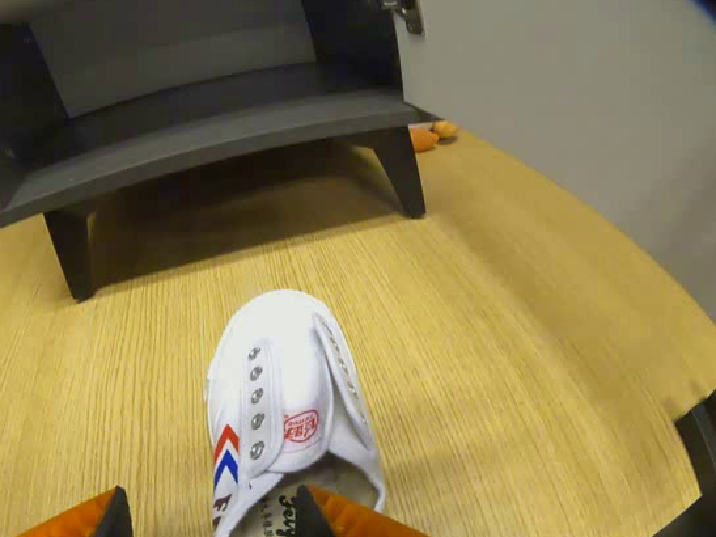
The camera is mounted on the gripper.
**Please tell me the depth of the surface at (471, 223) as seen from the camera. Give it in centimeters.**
Approximately 39.6 centimeters.

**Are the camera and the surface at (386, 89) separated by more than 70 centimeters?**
no

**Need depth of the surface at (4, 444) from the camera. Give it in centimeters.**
Roughly 19.7 centimeters.

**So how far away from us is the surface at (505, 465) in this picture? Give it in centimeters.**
21.0 centimeters, roughly.

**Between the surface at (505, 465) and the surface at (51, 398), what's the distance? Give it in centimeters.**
It comes to 30.8 centimeters.

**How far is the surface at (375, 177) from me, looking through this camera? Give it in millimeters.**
It's 471 millimeters away.

